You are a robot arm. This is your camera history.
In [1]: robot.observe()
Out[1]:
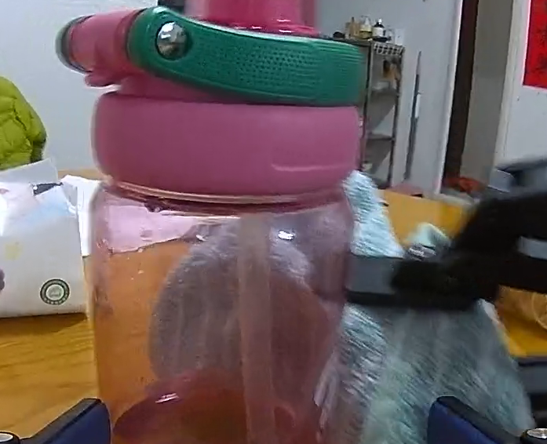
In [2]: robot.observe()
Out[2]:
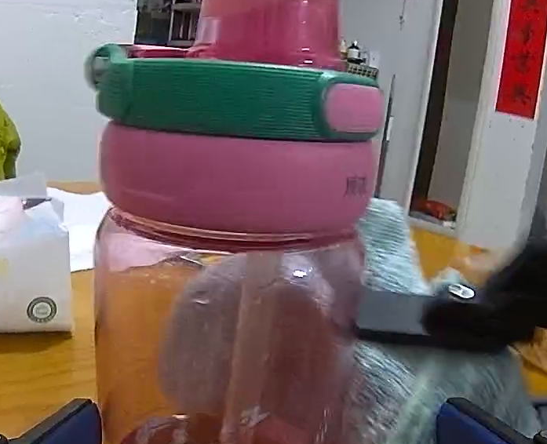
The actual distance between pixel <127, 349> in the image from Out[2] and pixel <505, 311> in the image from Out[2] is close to 101 millimetres.
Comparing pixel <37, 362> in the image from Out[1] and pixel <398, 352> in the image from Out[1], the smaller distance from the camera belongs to pixel <398, 352> in the image from Out[1].
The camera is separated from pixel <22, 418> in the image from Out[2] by 248 millimetres.
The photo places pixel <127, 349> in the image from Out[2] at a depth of 121 millimetres.
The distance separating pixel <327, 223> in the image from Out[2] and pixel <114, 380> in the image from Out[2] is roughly 59 millimetres.
